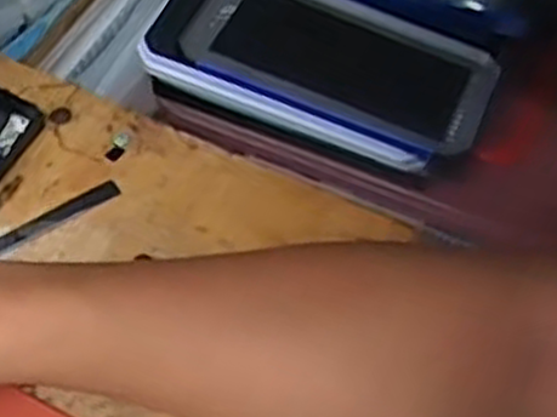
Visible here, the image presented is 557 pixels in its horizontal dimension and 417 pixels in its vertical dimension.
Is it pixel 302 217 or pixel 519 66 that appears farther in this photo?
pixel 519 66

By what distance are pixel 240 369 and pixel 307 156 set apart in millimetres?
185

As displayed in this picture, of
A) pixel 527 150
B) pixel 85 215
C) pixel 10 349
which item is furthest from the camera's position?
pixel 527 150

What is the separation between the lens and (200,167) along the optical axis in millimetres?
509

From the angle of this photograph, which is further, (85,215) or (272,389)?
(85,215)

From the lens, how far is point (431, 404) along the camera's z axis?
396 mm

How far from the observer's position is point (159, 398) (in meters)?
0.398

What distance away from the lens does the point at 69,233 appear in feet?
1.605

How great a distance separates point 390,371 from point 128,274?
0.115 metres

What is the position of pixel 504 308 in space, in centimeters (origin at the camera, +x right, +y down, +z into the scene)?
(8.9, 3.9, 38.9)

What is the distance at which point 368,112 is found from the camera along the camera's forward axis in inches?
20.53

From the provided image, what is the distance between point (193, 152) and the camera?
1.694ft

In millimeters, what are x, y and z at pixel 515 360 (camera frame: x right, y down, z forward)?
(93, 60, 387)

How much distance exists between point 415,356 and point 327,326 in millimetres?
37

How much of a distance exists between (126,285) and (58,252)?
0.099 meters

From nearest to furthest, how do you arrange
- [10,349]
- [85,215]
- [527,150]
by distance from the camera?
[10,349]
[85,215]
[527,150]

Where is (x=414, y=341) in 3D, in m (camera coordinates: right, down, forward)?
(0.054, 0.053, 0.389)

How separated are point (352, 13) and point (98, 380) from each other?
10.85 inches

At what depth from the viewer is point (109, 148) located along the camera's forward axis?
1.692ft

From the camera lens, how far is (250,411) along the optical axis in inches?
15.73

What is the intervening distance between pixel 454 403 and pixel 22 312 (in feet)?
0.578

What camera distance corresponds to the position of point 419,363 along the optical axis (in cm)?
39.1
